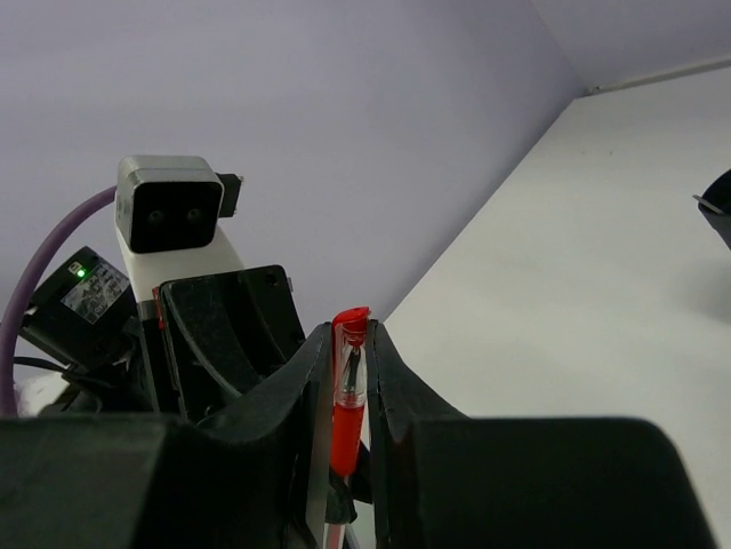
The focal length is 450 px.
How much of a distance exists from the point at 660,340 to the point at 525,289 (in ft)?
0.59

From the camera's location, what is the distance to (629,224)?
488 mm

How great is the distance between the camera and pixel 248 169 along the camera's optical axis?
658mm

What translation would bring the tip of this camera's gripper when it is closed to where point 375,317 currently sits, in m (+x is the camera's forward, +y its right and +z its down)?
(0.625, 0.018, 0.048)

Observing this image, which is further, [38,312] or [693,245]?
[693,245]

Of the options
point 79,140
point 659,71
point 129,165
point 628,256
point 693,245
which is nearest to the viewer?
point 129,165

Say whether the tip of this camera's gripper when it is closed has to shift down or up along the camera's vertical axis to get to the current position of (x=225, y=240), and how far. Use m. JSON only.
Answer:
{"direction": "up", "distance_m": 0.040}

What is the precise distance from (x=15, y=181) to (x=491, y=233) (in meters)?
0.65

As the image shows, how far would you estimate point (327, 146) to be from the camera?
2.241ft

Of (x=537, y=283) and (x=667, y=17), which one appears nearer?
(x=537, y=283)

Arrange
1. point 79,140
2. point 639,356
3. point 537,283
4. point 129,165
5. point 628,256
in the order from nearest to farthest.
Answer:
point 129,165 < point 639,356 < point 628,256 < point 537,283 < point 79,140

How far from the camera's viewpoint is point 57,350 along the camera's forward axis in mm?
255

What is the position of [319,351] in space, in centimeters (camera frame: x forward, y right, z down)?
(11.6, -1.2, 1.9)

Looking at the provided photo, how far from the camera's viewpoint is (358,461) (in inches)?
6.72

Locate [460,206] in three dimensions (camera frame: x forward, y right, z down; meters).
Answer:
(0.772, 0.159, -0.122)

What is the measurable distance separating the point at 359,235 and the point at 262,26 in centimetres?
32.7

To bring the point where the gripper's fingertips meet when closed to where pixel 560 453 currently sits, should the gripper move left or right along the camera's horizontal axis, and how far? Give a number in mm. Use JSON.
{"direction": "right", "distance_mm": 19}

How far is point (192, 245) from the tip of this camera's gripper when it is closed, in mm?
131

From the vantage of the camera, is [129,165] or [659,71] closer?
[129,165]

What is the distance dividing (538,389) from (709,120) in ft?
1.22

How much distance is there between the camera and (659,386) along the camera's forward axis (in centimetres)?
34.9

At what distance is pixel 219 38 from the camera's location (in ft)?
1.99

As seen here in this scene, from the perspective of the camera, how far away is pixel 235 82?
625mm

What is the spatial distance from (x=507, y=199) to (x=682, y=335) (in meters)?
0.40

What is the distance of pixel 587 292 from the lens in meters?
0.47

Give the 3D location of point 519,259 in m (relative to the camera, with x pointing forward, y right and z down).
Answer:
(0.591, 0.198, -0.025)

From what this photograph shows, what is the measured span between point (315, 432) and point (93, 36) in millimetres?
672
